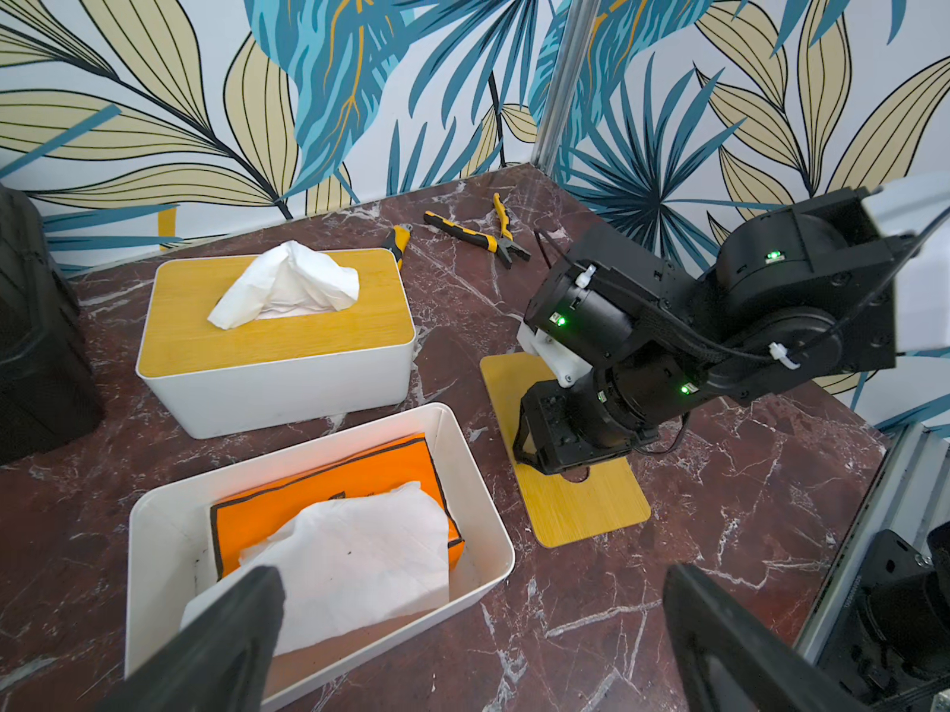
Query: how far in front of the tool tip is the white tissue box at pixel 170,527, along the approach
a. 0.205 m
b. 0.348 m
c. 0.121 m
Result: c. 0.121 m
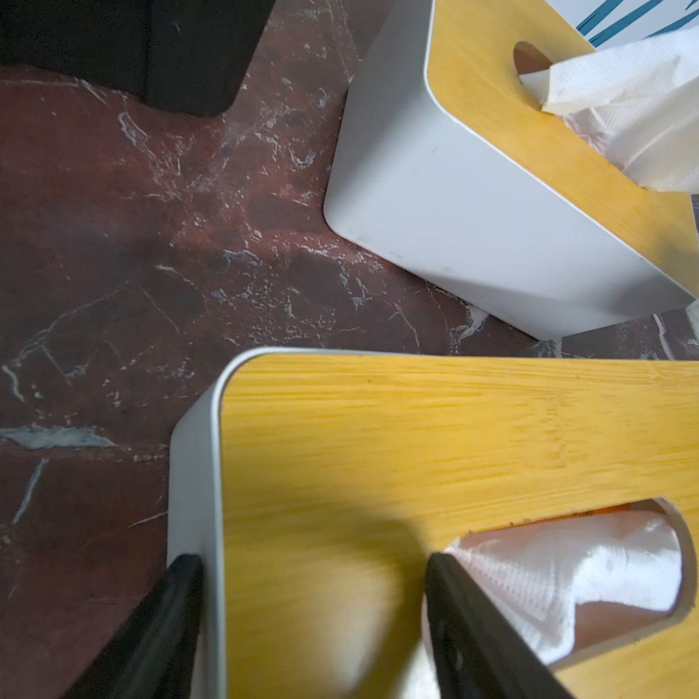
Query: how far in front of the tool tip is the white tissue paper at pixel 669,100, along the approach
a. 0.098 m
b. 0.143 m
c. 0.209 m
d. 0.305 m
Result: b. 0.143 m
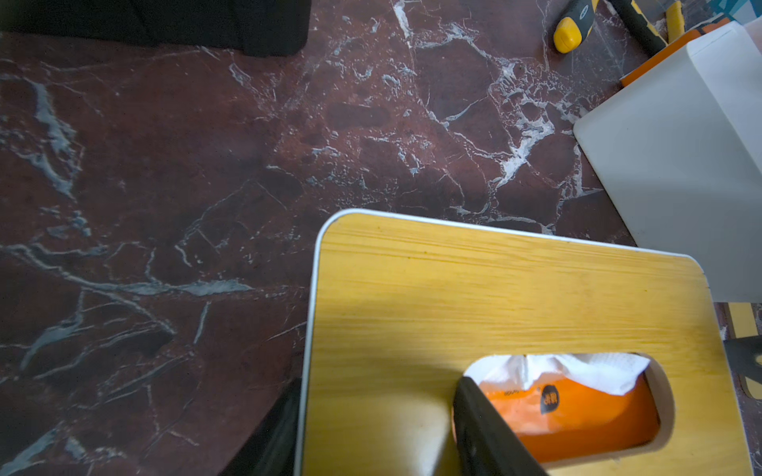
Query: how far in front of the tool tip is the orange pack, along the approach
Use m.
Result: 0.007 m
